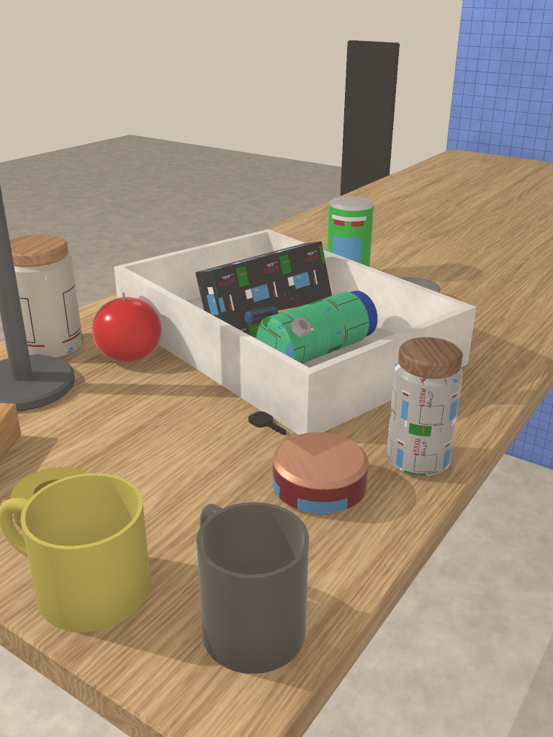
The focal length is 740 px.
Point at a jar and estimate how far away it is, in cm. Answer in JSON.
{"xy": [47, 294], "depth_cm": 84.3}
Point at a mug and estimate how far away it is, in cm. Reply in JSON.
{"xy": [87, 571], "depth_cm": 49.5}
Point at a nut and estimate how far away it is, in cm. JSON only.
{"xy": [300, 327], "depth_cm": 81.7}
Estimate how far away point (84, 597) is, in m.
0.505
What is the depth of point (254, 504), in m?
0.512
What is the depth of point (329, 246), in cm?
109.2
